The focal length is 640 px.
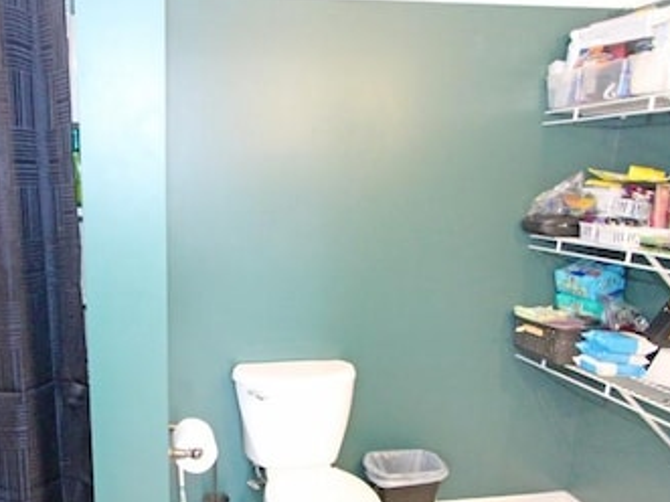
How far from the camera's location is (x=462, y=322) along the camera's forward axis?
2.75 metres

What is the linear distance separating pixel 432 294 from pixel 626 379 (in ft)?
2.37

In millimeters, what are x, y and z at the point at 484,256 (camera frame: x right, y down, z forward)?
(578, 29, 2748)

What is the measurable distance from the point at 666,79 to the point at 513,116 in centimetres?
60

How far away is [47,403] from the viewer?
4.77 ft

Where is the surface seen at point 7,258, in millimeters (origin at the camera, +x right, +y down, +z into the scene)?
(-739, 13, 1355)

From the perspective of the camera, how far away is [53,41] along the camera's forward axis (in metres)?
1.38

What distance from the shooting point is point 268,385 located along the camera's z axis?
230 cm

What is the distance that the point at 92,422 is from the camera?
141 cm

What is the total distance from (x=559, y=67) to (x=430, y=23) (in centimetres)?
51

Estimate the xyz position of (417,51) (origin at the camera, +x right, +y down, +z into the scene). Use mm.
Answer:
(288, -737, 2577)

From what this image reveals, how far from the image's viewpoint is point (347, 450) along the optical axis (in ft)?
8.67

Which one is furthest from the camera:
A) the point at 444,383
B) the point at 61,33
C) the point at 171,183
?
the point at 444,383

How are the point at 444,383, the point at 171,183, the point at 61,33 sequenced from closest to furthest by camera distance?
the point at 61,33
the point at 171,183
the point at 444,383

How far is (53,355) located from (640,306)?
216 centimetres

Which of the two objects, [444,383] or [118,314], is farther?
[444,383]

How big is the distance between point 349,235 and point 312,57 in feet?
2.20

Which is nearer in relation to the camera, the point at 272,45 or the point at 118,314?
the point at 118,314

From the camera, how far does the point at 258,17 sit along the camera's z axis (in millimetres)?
2359

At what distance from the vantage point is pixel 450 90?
8.64ft

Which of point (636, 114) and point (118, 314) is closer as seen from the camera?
point (118, 314)

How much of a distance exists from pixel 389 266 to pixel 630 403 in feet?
3.12

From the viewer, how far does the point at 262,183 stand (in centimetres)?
241
